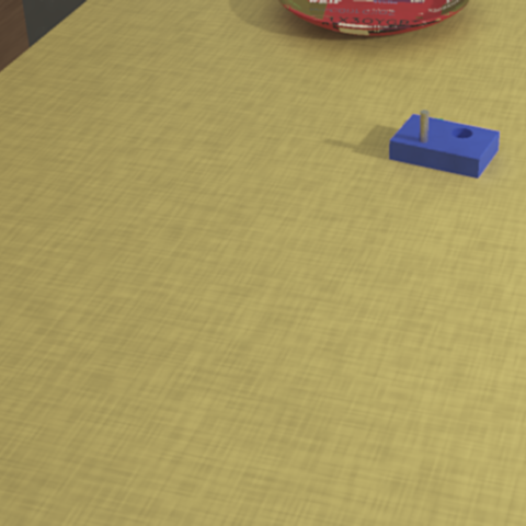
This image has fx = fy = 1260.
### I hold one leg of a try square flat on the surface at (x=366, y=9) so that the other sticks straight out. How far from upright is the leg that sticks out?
about 0 degrees

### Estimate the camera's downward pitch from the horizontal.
about 34 degrees

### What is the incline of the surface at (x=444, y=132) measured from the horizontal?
about 0 degrees

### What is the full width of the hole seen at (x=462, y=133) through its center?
about 16 mm

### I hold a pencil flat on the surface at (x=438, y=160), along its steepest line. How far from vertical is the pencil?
about 0 degrees

